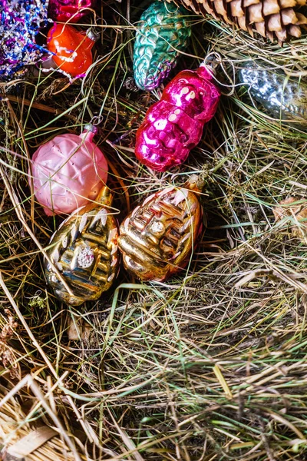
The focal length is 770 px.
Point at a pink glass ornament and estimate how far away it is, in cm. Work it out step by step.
Position in the image: (177, 119)
Opposite edges: (147, 166), (209, 70)
Span in pixels = √((209 − 147)² + (166 − 70)²) = 114 px
Real span ≈ 7.4 cm
Depth = focal length × real span ÷ span in pixels = 770 × 7.4 ÷ 114 = 50.0 cm
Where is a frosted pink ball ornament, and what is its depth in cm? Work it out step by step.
Position in the image: (68, 172)
Opposite edges: (44, 211), (94, 127)
Span in pixels = √((94 − 44)² + (211 − 127)²) = 98 px
Real span ≈ 6.3 cm
Depth = focal length × real span ÷ span in pixels = 770 × 6.3 ÷ 98 = 49.5 cm
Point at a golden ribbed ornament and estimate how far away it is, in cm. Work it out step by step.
Position in the image: (84, 253)
Opposite edges: (68, 303), (105, 187)
Span in pixels = √((105 − 68)² + (303 − 187)²) = 122 px
Real span ≈ 7.9 cm
Depth = focal length × real span ÷ span in pixels = 770 × 7.9 ÷ 122 = 49.9 cm
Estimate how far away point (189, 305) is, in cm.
50.7
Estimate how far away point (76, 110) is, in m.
0.529
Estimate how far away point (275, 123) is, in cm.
50.8
